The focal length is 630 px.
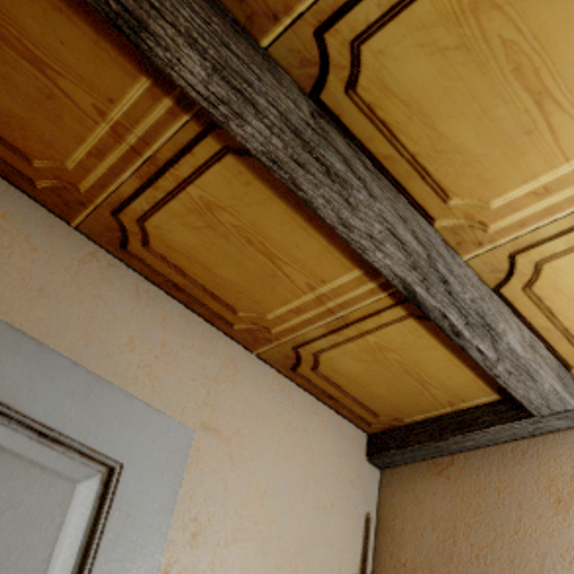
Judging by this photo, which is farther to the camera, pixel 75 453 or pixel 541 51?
pixel 541 51

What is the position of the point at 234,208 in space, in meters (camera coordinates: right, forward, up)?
(-0.17, 1.91, 0.21)

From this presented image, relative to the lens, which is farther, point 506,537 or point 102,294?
point 506,537

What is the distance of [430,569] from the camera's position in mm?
2321

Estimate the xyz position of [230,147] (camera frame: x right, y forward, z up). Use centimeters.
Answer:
(-16, 176, 35)

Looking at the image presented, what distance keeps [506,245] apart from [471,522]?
1090 mm

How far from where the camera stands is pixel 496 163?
170 cm

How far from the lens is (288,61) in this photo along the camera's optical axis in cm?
156

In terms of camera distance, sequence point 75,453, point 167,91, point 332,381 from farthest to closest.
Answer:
1. point 332,381
2. point 167,91
3. point 75,453

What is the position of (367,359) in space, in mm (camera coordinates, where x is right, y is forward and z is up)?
(291, 2387, -288)

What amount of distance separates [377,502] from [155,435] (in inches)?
68.7

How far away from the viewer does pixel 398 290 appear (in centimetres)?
193

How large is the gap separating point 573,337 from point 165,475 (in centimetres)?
151

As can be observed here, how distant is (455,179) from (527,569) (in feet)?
4.35

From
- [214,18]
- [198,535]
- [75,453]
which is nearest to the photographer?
[75,453]

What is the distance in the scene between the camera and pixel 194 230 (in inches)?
78.7

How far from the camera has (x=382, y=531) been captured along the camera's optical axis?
8.44ft

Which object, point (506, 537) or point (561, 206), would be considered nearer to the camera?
point (561, 206)

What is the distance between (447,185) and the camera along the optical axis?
1762 mm

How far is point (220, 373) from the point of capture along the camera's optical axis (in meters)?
2.30

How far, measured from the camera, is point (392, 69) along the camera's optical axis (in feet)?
5.09

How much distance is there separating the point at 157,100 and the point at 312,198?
46cm

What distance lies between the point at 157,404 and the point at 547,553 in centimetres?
140
